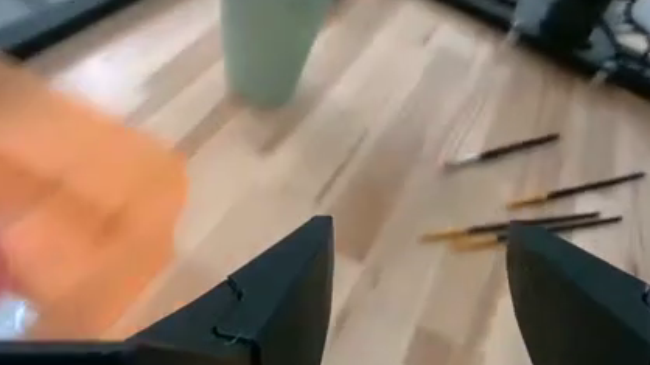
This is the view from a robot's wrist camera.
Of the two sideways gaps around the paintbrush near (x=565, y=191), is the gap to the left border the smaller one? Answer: no
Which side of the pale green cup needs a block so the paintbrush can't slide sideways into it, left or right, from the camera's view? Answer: right
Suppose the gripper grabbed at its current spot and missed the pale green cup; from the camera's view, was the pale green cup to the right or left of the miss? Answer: left
